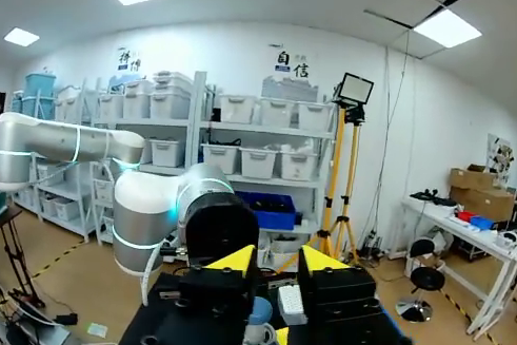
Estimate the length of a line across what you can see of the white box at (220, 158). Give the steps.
Physical span ≈ 25.1 cm
Edges: (204, 157), (235, 160)
Span in pixels = √((235 − 204)² + (160 − 157)²) = 31 px
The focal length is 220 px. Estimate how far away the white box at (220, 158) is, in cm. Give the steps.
Depth = focal length × physical span ÷ span in pixels = 220 × 25.1 ÷ 31 = 178.1 cm
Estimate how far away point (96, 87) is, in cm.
158.0
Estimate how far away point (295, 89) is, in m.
2.257
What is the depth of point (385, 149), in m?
2.428
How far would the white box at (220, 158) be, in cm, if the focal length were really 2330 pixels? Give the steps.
Depth = focal length × physical span ÷ span in pixels = 2330 × 25.1 ÷ 31 = 1886.5 cm
